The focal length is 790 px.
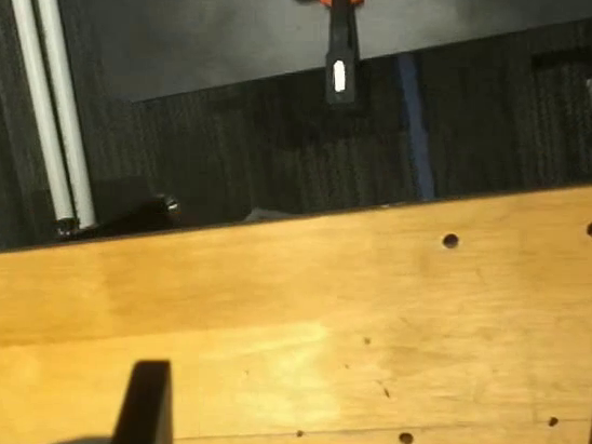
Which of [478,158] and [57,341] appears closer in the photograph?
[57,341]

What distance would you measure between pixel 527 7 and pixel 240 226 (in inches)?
9.31

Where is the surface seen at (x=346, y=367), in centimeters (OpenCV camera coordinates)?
(3.2, 9.6, 51.6)

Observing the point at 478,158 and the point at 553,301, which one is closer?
the point at 553,301

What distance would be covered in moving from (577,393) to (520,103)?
1.08 meters

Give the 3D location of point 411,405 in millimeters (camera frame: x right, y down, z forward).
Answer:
(74, 119, 513)

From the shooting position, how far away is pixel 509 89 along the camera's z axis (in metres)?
1.50

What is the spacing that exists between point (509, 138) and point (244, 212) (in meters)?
0.52

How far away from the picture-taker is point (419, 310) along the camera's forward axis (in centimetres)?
50.2

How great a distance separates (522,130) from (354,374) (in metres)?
1.09

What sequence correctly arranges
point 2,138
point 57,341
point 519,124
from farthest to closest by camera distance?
point 2,138
point 519,124
point 57,341

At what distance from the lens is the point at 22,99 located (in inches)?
62.28

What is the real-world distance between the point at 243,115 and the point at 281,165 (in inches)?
4.91

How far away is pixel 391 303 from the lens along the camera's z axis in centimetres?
50.4

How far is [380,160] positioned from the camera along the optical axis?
5.080 feet

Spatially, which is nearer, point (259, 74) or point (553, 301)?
point (553, 301)

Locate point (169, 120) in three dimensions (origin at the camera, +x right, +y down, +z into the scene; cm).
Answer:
(-25.8, -20.4, 160.4)

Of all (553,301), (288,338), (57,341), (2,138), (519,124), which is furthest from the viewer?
(2,138)

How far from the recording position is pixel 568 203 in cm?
47.6

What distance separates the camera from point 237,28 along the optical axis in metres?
0.58

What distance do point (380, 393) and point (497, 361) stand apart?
0.08 meters

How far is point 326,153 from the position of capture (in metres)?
1.56

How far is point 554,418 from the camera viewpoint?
0.50 m
